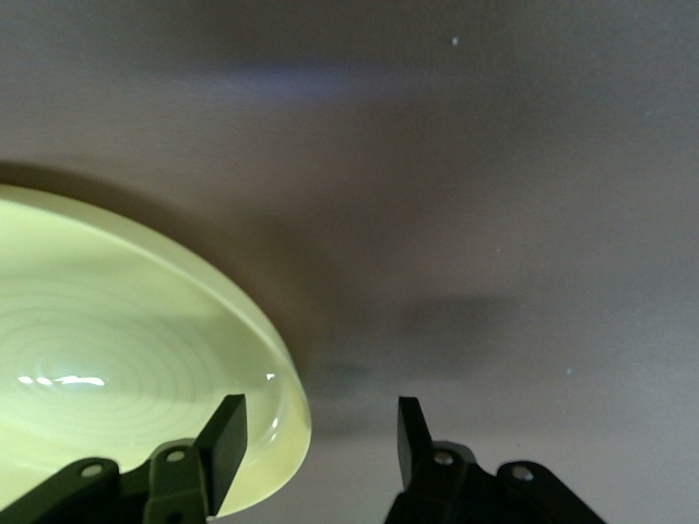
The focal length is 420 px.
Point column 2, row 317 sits 14.4 cm from the camera.
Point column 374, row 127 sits 10.9 cm from the camera.
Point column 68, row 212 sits 11.1 cm from the camera.
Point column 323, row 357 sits 16.2 cm from the camera.
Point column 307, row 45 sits 9.8 cm from the camera.
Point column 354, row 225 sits 12.7 cm from the camera.
